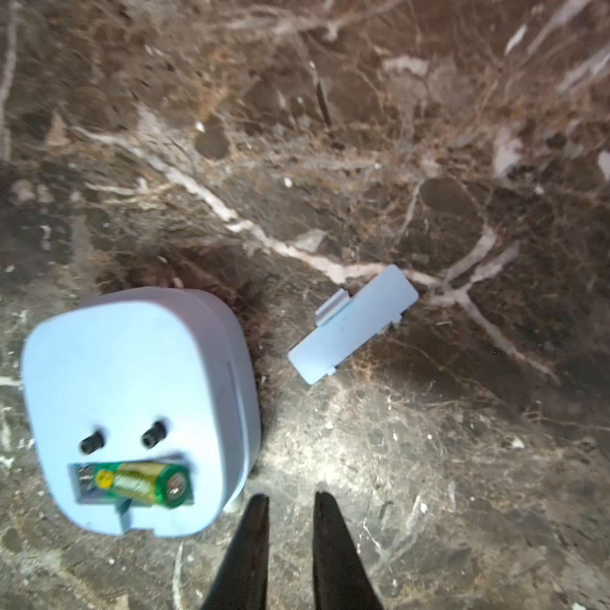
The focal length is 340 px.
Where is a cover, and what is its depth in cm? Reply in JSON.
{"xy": [353, 322], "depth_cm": 14.1}
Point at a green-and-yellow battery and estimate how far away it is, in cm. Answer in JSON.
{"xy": [136, 484], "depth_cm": 12.6}
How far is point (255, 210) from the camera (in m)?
0.148
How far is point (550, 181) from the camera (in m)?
0.118
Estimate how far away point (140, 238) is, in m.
0.165
